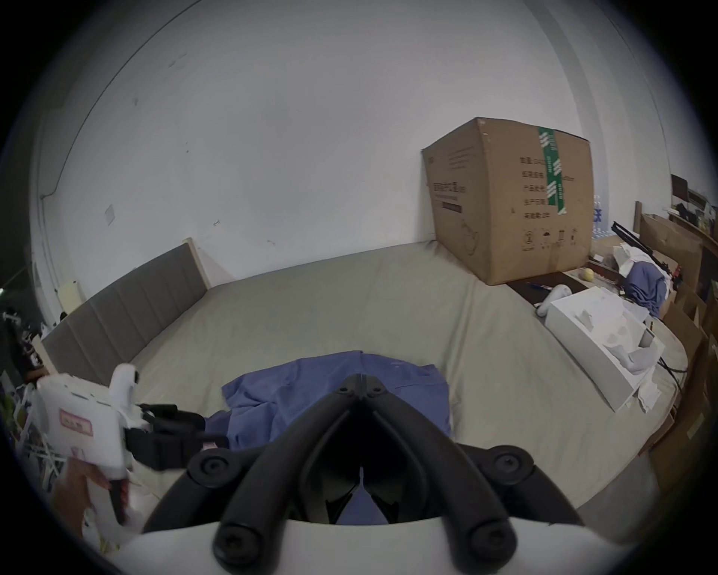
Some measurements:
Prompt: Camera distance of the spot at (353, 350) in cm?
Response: Along the camera's viewing axis, the spot at (353, 350) is 46.3 centimetres out.

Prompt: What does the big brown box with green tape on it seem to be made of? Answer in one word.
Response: Cardboard

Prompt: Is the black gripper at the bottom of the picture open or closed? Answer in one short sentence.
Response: The gripper is closed.

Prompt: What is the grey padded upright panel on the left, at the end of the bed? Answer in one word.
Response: Headboard

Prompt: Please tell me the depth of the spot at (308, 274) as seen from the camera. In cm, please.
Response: Looking through the camera, the spot at (308, 274) is about 99.6 centimetres away.

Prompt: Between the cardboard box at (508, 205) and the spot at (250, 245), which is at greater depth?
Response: When the cardboard box at (508, 205) and the spot at (250, 245) are compared by camera distance, the farther is the spot at (250, 245).

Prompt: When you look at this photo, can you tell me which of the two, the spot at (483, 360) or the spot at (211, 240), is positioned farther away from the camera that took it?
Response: Comparing how far the spot at (483, 360) and the spot at (211, 240) are from the camera, the farther is the spot at (211, 240).

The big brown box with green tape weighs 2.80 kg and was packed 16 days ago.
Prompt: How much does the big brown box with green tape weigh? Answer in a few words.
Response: 2.80 kg

